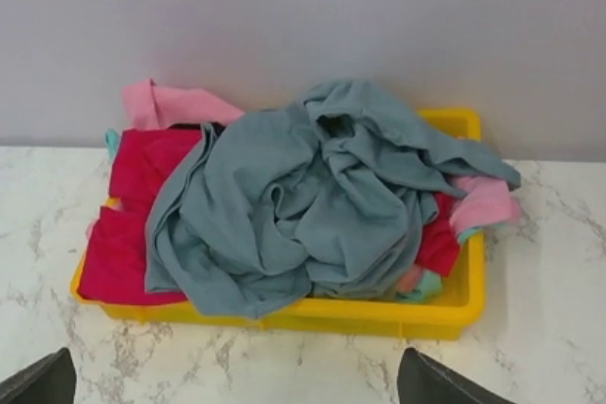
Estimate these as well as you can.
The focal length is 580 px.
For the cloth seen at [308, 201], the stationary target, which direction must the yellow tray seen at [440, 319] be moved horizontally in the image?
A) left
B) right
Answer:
A)
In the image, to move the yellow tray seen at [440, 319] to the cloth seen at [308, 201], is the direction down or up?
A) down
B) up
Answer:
B)
